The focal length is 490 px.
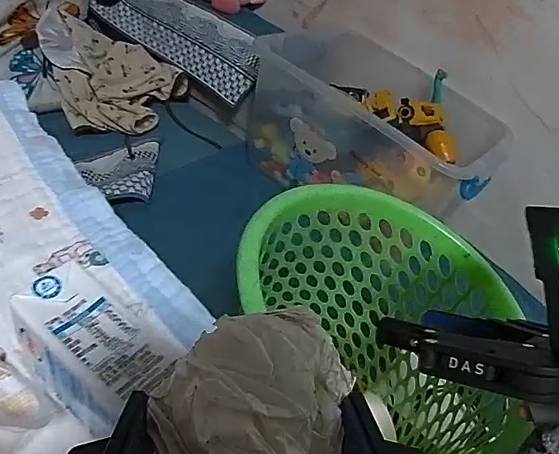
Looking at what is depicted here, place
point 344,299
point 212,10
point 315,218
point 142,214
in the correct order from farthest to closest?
1. point 212,10
2. point 142,214
3. point 344,299
4. point 315,218

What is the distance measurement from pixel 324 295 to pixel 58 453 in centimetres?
33.8

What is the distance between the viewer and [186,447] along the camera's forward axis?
104mm

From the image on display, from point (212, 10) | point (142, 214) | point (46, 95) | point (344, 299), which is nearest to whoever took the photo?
point (344, 299)

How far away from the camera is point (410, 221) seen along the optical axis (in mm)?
459

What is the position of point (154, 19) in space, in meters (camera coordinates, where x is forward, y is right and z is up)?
(1.078, -0.285, 0.501)

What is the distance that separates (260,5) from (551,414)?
114.5 centimetres

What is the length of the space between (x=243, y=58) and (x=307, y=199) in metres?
0.652

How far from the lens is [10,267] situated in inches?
11.32

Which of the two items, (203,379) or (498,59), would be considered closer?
(203,379)

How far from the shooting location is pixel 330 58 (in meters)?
1.057

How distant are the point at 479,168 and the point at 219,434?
2.352 ft

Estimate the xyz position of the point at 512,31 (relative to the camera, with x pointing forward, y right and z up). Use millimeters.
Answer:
(808, 440, 376)

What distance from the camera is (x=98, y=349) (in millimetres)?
197

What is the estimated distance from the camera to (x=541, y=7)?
75.0cm

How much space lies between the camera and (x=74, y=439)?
222mm

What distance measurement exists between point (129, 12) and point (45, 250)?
39.16 inches

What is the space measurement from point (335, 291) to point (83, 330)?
0.336 m

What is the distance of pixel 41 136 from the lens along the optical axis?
39.7 cm

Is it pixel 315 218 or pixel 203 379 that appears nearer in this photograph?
pixel 203 379

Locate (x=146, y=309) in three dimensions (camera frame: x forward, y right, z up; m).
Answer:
(0.296, -0.082, -0.051)

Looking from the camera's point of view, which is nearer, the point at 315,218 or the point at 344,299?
the point at 315,218

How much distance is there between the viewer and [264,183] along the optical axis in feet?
3.074
